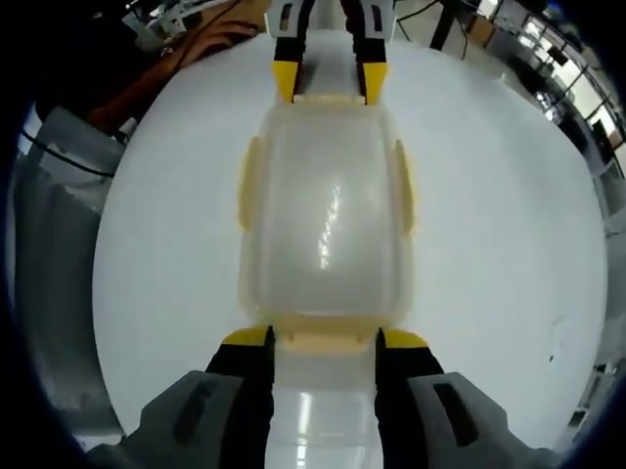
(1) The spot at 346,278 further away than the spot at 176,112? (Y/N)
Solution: N.
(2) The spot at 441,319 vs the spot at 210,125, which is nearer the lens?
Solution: The spot at 441,319.
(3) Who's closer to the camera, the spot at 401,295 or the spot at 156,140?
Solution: The spot at 401,295.
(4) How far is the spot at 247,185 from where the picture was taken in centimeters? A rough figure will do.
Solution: ~14 cm.
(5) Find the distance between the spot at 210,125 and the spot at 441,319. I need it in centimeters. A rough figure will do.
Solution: ~26 cm.
